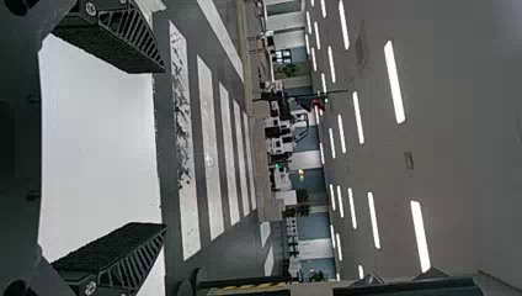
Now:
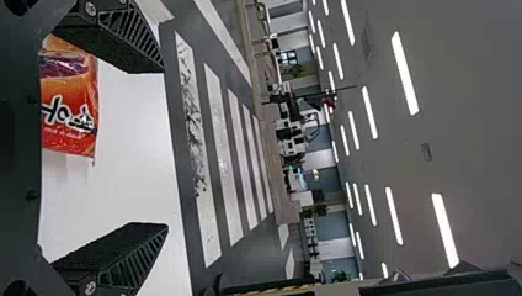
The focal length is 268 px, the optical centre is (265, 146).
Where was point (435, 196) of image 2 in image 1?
[413, 204]
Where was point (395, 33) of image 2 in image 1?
[388, 43]
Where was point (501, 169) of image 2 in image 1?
[476, 182]
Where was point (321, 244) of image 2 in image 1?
[302, 244]
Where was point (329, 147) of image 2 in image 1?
[316, 148]
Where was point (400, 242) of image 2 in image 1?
[378, 246]
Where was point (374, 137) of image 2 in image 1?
[361, 142]
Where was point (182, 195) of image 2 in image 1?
[164, 186]
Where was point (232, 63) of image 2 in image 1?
[225, 57]
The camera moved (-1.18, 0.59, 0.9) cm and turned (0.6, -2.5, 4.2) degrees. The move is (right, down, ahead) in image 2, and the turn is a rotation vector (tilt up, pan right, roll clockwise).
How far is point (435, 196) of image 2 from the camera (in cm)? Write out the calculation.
Match in image 1: (413, 204)
Lens distortion: small
Corrected for the turn = (413, 204) rotated by (-0.6, 2.5, -4.2) degrees = (433, 197)
Parallax in x = 433 − 435 = -2 px, too small to triangulate
Depth ≈ 368.8 cm
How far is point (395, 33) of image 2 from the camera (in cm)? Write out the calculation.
Match in image 1: (388, 43)
Lens distortion: small
Corrected for the turn = (388, 43) rotated by (-0.6, 2.5, -4.2) degrees = (394, 35)
Parallax in y = 35 − 33 = 2 px, too small to triangulate
Depth ≈ 401.4 cm
